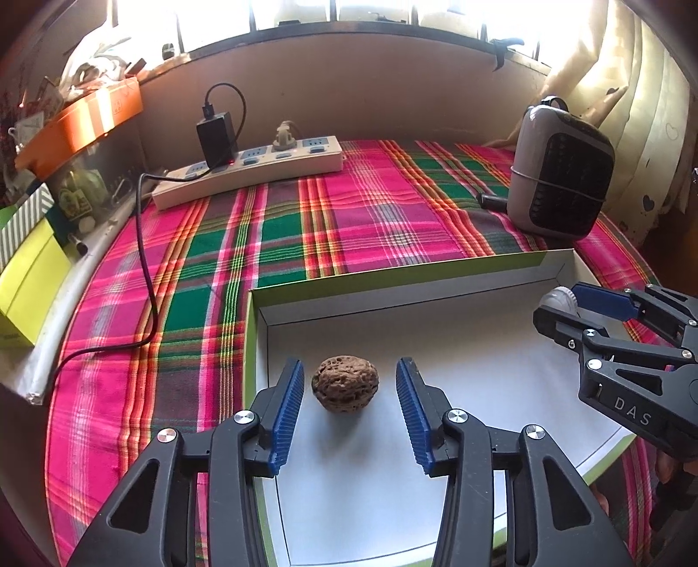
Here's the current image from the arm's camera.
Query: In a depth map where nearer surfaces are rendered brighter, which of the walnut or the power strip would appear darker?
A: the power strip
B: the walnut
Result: A: the power strip
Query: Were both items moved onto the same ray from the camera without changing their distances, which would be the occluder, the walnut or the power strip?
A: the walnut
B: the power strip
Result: A: the walnut
